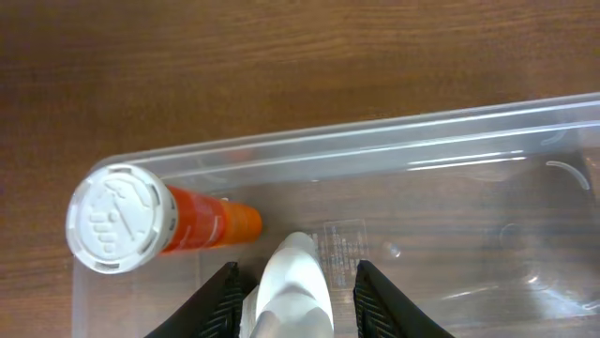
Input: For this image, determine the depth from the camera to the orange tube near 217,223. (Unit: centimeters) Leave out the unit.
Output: 14.2
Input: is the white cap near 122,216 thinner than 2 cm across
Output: no
